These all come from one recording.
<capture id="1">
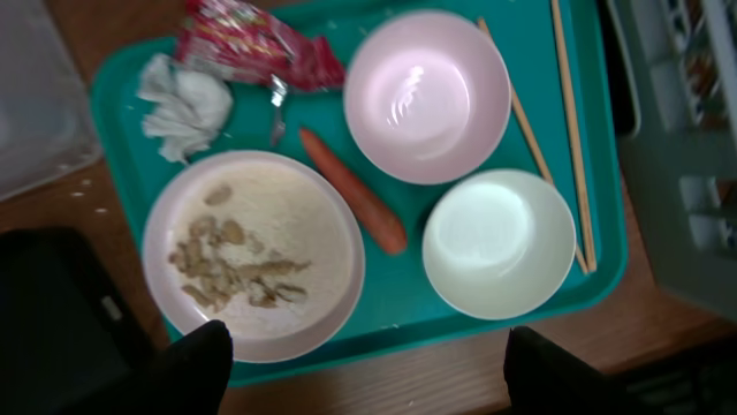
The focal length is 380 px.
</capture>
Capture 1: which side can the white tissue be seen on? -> Left
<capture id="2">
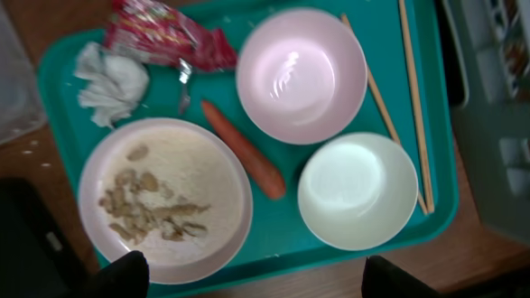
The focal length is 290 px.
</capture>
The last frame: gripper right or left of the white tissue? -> Right
